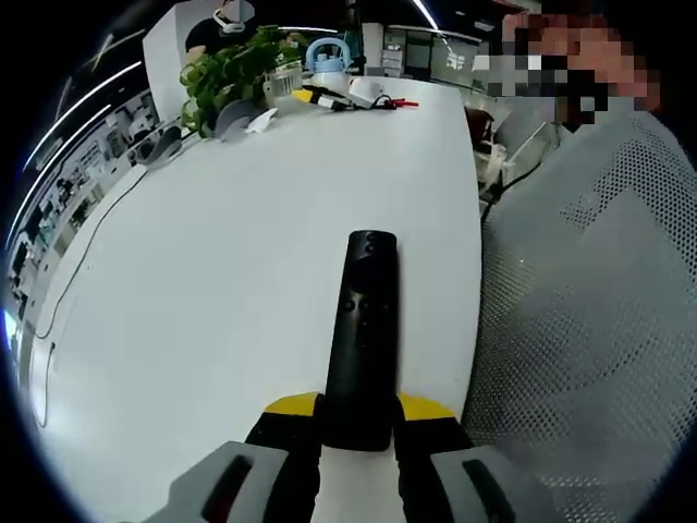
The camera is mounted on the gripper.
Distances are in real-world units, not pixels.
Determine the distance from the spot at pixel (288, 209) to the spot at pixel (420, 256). 131 millimetres.
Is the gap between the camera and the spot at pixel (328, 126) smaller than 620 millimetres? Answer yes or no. Yes.
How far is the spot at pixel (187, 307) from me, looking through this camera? 149 millimetres.
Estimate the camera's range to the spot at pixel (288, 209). 208 millimetres.
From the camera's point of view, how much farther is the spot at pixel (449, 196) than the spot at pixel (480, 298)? 61 millimetres.
